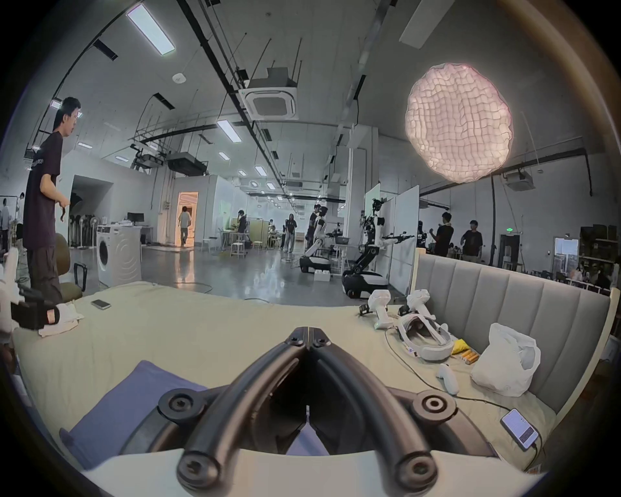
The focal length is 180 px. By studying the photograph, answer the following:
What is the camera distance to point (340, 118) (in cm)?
494.2

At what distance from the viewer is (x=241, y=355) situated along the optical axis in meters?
0.518

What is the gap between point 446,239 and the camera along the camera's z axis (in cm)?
345.0

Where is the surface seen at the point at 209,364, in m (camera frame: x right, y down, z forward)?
(-0.311, 0.353, 0.434)

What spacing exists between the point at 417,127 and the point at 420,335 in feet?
4.496

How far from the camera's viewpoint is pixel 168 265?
338.7 centimetres

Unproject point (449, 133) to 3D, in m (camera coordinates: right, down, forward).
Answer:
(0.920, -0.763, 0.827)

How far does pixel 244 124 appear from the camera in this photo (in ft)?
12.180

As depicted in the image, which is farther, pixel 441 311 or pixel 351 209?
pixel 351 209

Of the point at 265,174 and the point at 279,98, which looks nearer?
the point at 279,98

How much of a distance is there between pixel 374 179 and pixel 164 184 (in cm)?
790.9

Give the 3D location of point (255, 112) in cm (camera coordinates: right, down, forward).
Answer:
(-109.4, -268.5, 285.4)

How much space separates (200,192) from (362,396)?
7.758 m

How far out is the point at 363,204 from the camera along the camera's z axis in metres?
5.835

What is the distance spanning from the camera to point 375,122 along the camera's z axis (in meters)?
4.919

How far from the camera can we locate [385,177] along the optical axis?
6.089 m

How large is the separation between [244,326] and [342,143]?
23.028 ft

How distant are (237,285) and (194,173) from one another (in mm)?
5801

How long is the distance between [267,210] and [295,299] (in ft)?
17.032

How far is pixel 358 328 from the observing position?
79.1 centimetres

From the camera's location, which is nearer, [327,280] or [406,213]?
[406,213]

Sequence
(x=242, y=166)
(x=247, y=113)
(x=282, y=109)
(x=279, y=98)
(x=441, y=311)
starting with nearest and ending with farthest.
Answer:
1. (x=441, y=311)
2. (x=279, y=98)
3. (x=282, y=109)
4. (x=247, y=113)
5. (x=242, y=166)

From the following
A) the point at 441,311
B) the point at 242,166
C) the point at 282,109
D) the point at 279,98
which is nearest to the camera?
the point at 441,311
